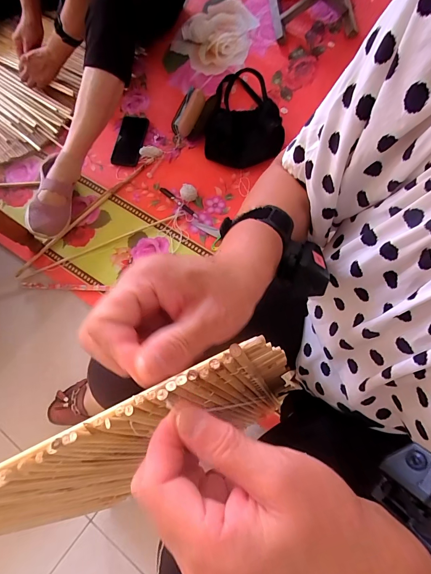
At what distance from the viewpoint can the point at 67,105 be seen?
931 millimetres

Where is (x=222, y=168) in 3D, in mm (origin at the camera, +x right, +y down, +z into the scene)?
(19, -333, 910)

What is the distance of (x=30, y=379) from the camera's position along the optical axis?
0.814 meters

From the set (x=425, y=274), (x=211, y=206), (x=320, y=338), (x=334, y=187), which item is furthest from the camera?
(x=211, y=206)

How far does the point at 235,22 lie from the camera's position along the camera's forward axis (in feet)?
3.440

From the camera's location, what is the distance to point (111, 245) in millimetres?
856

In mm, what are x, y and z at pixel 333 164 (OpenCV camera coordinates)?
(103, -107, 282)

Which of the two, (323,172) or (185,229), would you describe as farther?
(185,229)

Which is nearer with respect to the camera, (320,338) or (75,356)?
(320,338)

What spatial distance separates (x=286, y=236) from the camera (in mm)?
285

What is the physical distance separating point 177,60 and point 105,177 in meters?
0.444

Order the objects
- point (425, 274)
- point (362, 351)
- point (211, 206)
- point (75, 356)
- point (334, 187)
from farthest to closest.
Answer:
1. point (211, 206)
2. point (75, 356)
3. point (362, 351)
4. point (334, 187)
5. point (425, 274)

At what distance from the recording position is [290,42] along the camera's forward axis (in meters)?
1.033

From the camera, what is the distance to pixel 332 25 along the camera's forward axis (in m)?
1.051

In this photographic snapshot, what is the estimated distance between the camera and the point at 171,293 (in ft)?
0.589

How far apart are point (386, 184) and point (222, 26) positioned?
1.089 m

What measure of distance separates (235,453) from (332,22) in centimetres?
135.6

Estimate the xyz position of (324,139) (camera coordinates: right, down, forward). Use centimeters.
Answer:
(9.5, -12.8, 28.2)

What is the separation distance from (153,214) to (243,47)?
2.100ft

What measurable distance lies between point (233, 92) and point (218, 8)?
0.336 meters

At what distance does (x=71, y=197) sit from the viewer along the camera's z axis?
2.767ft

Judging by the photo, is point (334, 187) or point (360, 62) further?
point (334, 187)

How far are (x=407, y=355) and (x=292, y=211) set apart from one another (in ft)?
0.559
